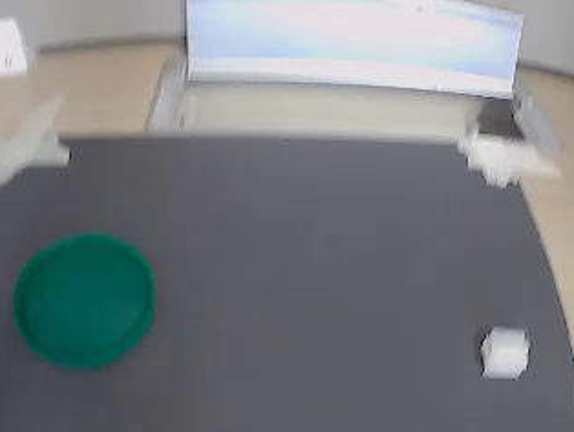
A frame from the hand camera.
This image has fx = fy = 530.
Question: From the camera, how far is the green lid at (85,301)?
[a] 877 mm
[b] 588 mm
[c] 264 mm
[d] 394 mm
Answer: [c] 264 mm

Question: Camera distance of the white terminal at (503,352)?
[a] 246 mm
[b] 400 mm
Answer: [a] 246 mm

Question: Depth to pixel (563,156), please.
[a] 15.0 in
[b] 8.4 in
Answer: [a] 15.0 in

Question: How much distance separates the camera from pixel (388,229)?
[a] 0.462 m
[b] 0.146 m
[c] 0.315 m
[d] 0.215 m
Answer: [c] 0.315 m

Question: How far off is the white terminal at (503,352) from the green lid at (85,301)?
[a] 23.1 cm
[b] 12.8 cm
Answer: [a] 23.1 cm

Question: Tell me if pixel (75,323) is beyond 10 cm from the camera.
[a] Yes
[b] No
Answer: [a] Yes

